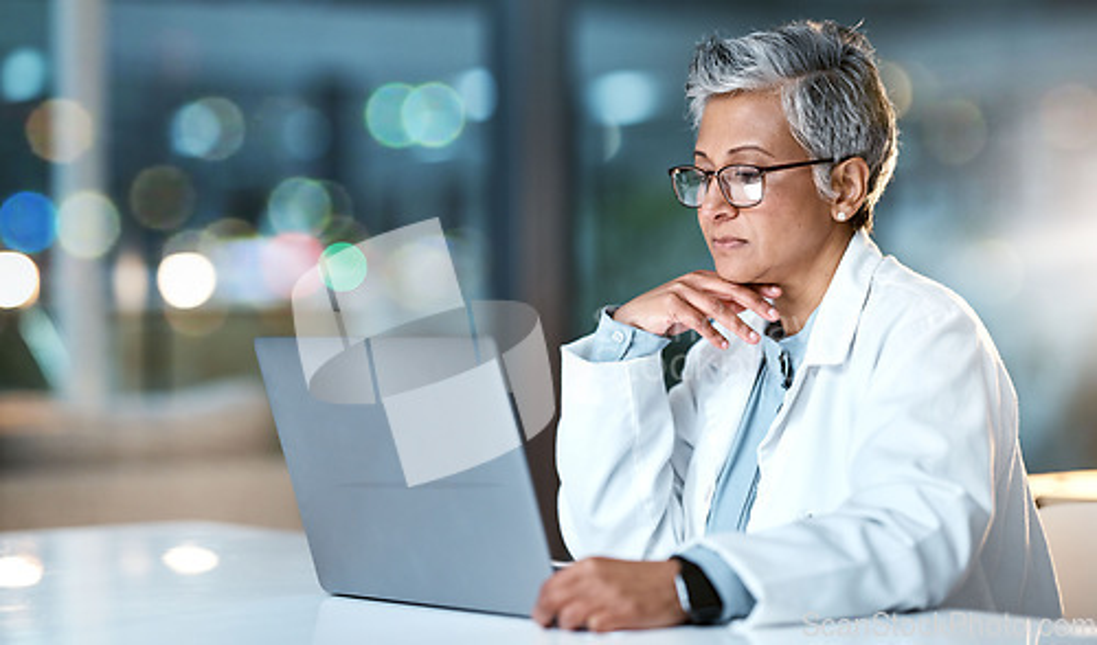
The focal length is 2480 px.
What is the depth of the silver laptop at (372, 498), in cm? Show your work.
Opposite edges: (258, 340), (527, 616)
True size ~ 29.1 cm
Size in the image = sqrt((527 - 258)**2 + (616 - 340)**2) = 385 px
Distance from the camera = focal length * true size / size in the image = 2480 * 29.1 / 385 = 187.4 cm
